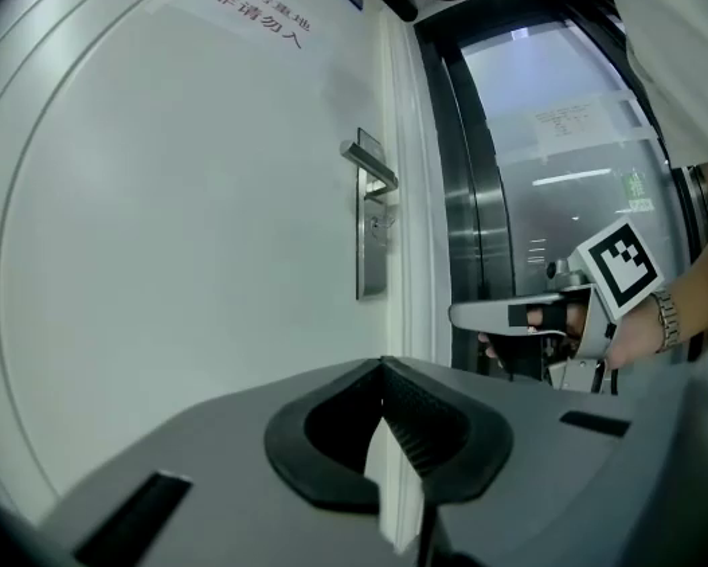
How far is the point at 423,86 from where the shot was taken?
0.565 meters

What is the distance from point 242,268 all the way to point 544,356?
0.312 metres

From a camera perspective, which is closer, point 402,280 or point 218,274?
point 218,274

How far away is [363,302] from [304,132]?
277mm

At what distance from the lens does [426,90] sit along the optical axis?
1.906 feet

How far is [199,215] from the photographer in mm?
166

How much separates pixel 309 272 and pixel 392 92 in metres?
0.506

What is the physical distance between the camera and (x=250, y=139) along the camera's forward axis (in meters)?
0.193

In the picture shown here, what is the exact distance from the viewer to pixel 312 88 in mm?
246

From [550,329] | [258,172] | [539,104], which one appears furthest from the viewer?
[539,104]

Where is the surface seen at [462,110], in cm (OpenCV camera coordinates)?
(45.6, -74.0, 61.3)

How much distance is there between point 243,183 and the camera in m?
0.195

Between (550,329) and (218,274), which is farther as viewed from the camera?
(218,274)

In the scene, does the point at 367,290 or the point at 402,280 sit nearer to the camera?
the point at 367,290

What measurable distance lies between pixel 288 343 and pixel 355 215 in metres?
0.218

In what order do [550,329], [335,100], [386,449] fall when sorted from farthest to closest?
1. [386,449]
2. [335,100]
3. [550,329]

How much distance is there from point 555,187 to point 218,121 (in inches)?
34.02

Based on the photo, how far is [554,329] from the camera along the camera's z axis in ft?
0.383

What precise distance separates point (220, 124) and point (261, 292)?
0.636 feet

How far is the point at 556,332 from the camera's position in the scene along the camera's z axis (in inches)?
4.61

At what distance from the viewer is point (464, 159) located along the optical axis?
622 mm

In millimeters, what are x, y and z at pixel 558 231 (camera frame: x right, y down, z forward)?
(645, -149, 446)

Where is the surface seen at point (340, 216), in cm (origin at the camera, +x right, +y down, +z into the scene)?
(-2.2, -10.1, 29.9)
